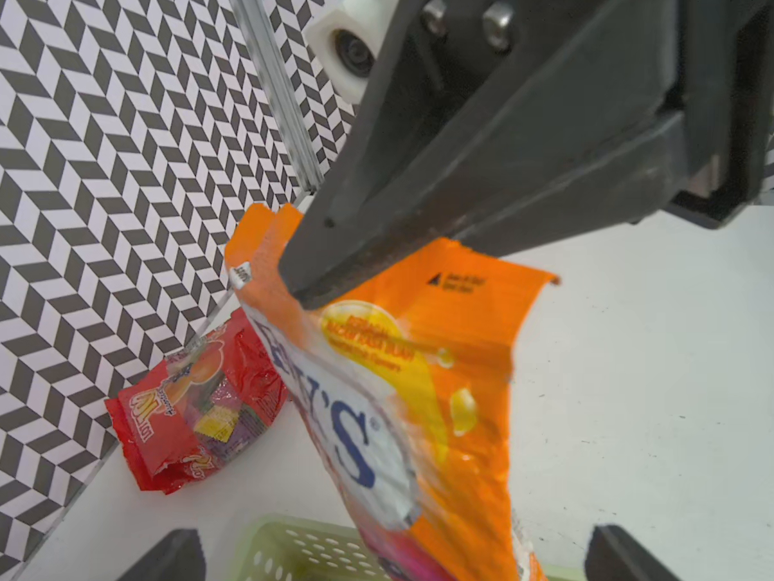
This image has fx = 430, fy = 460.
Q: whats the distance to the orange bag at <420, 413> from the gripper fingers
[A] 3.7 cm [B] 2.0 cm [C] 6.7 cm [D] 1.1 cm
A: [A]
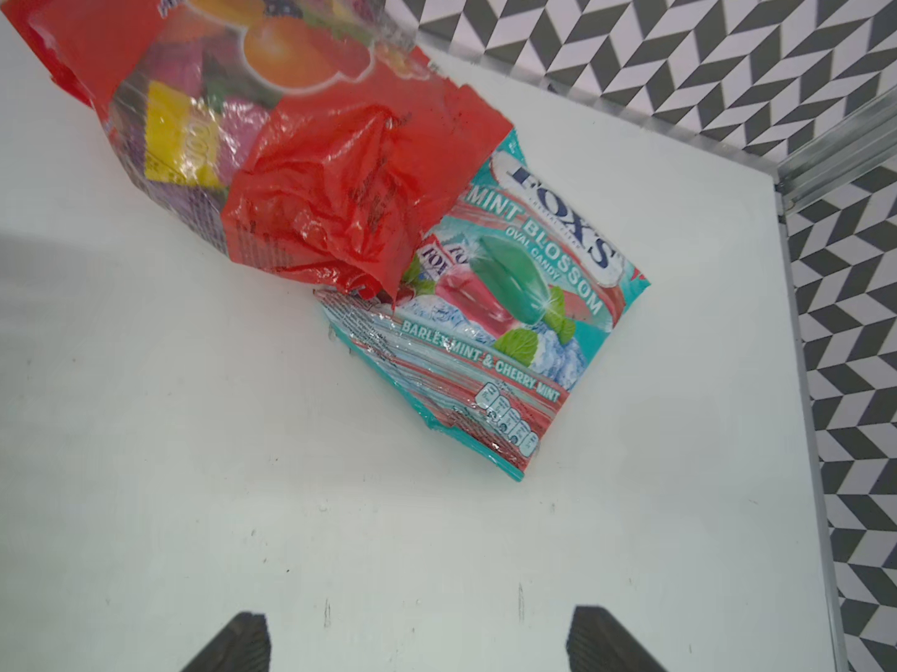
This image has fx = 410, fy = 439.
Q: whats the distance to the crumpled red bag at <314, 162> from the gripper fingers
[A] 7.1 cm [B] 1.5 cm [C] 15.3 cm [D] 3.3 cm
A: [C]
